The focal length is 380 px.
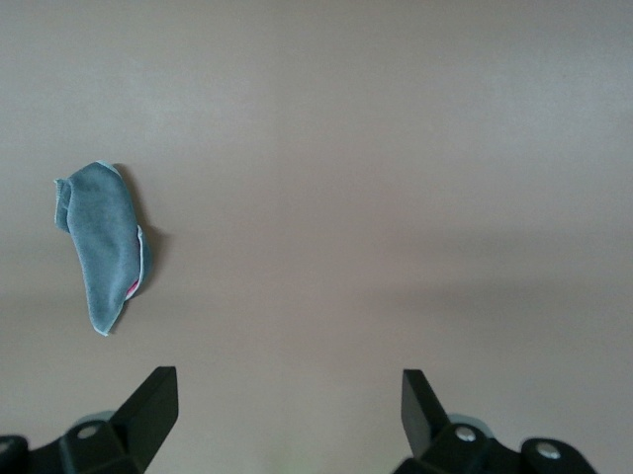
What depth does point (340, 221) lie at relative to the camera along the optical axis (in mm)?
549

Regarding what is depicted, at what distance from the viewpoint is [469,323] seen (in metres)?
0.576

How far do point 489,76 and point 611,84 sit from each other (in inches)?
6.46

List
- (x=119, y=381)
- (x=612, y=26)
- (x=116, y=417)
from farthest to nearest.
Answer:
(x=119, y=381) → (x=612, y=26) → (x=116, y=417)

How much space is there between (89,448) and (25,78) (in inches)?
23.84

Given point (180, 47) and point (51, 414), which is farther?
point (51, 414)

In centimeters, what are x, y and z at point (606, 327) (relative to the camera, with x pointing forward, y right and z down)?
(57.4, 43.6, 13.5)

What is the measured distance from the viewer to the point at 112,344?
59.4 cm

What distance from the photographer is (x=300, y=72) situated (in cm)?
51.0

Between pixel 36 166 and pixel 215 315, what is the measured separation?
1.094 ft

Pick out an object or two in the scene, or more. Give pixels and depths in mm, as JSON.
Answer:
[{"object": "towel", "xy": [106, 247], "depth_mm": 540}]

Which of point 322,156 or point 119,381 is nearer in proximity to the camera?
point 322,156

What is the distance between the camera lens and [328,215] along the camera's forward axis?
1.797 ft

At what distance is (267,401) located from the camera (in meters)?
0.607

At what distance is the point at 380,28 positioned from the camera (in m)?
0.498

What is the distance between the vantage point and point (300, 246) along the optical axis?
1.828 feet

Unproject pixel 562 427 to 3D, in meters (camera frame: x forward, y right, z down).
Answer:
(0.607, 0.390, 0.303)

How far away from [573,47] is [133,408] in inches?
24.63
